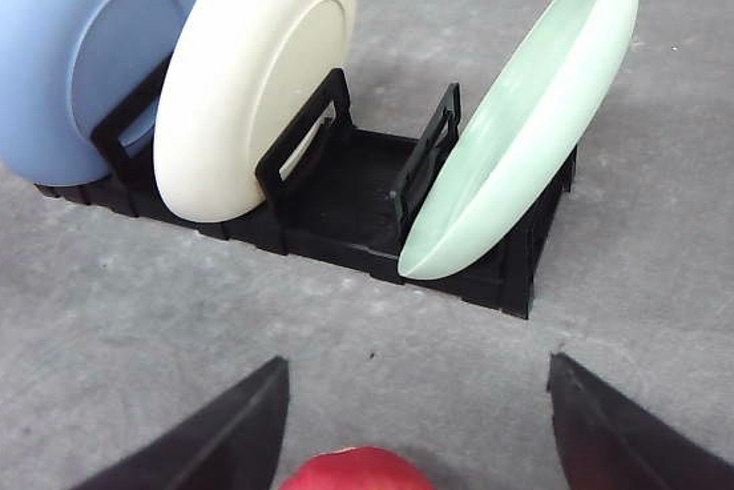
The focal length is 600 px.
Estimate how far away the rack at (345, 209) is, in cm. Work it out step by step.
Real size ≈ 12.9 cm
Opposite edges: (287, 252), (334, 70)
Size in the image = sqrt((334 - 287)^2 + (252 - 70)^2) = 188 px
Distance from the camera = focal length * real size / size in the image = 600 * 12.9 / 188 = 41.2 cm
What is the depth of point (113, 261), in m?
0.430
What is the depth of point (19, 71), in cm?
34.2
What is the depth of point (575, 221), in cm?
39.7
